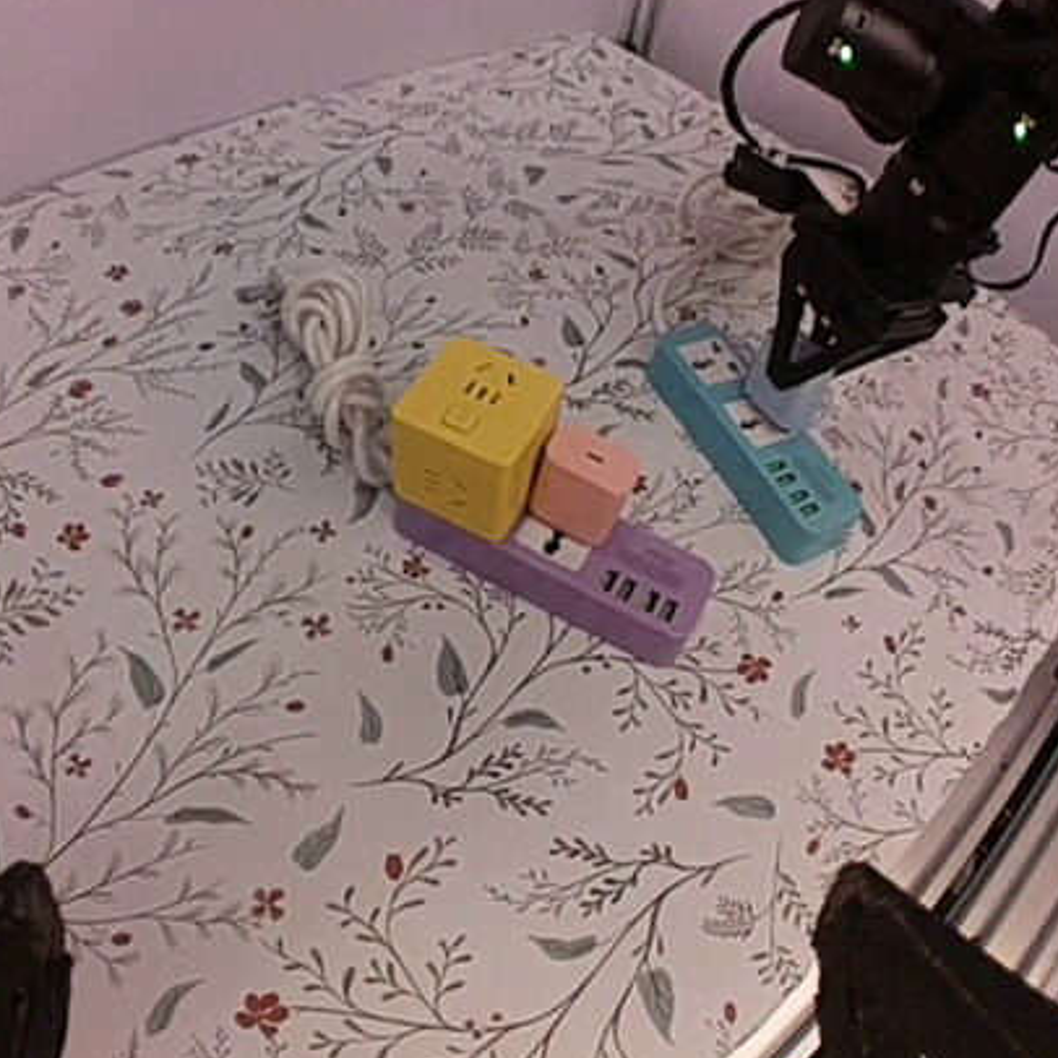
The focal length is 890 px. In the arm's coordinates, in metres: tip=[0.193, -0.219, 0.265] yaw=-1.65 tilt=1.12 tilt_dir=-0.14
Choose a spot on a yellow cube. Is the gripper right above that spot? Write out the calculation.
Yellow cube: pixel (478, 415)
Spot straight below the gripper: (362, 1038)
Gap right in the image: about 0.037 m
Gap up in the image: about 0.242 m
Image right, in the arm's axes = (cos(yaw), sin(yaw)) = (cos(-1.65), sin(-1.65)) = (-0.079, -0.997)
Image up, in the arm's axes = (-sin(yaw), cos(yaw)) = (0.997, -0.079)
Move = gap right * image right + gap up * image up = 0.037 * (-0.079, -0.997) + 0.242 * (0.997, -0.079) = (0.238, -0.056) m
Target = tip + move = (0.193, -0.219) + (0.238, -0.056) = (0.431, -0.275) m
Distance to move = sqrt(0.238^2 + (-0.056)^2) = 0.244 m
Lined up (within 0.02 m)? 0.244 >= 0.02, so no
